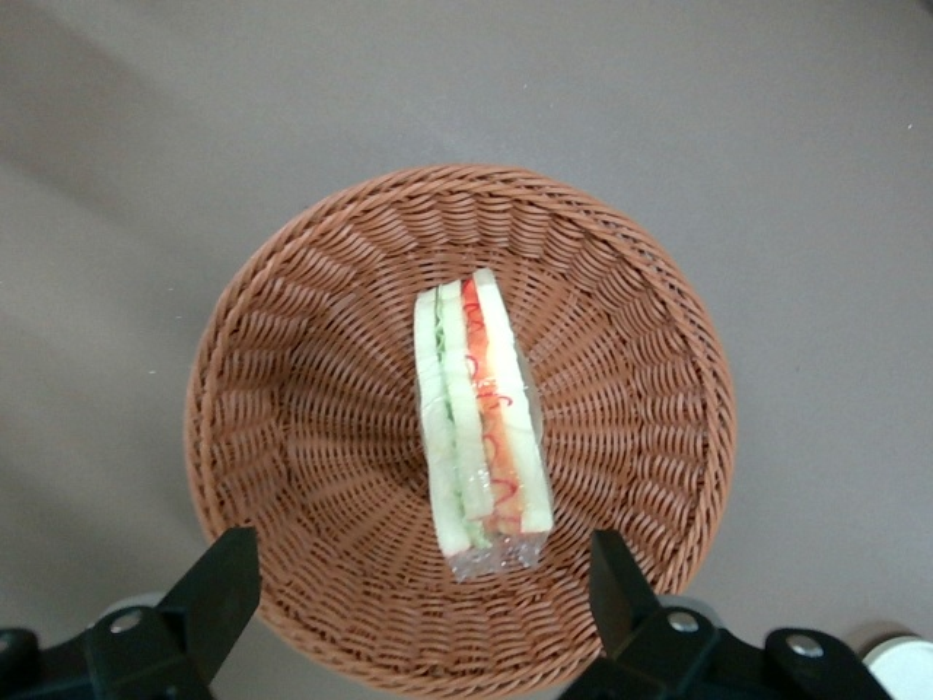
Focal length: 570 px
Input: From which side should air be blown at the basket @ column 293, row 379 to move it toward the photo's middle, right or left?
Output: left
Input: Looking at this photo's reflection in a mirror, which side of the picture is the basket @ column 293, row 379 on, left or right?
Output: right
